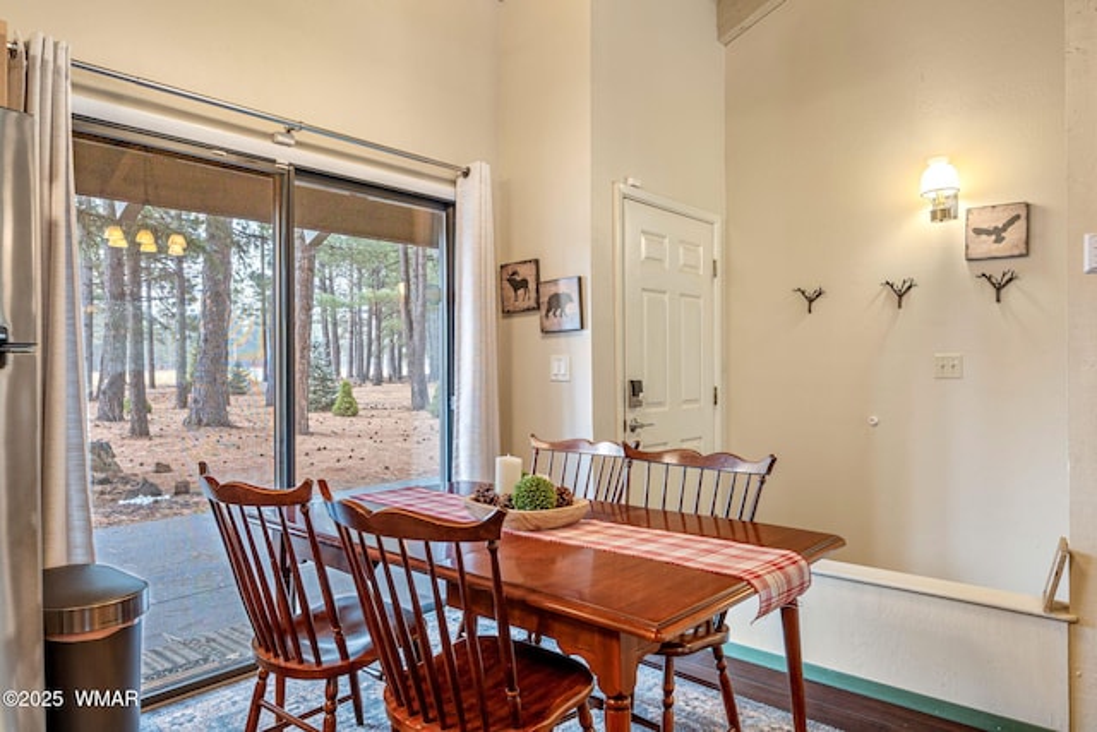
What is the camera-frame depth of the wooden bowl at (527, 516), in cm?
179.5
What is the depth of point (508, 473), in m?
1.918
